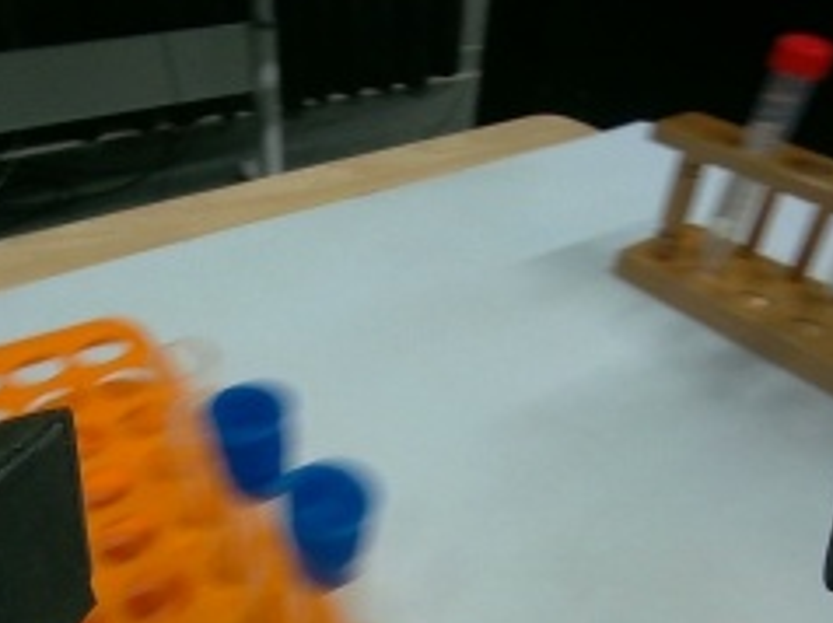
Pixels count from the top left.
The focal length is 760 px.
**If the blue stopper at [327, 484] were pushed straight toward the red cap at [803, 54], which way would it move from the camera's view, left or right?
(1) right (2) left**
(1)

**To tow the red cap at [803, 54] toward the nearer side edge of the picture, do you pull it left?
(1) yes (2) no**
(2)

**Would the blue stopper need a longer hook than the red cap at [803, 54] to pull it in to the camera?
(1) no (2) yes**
(1)

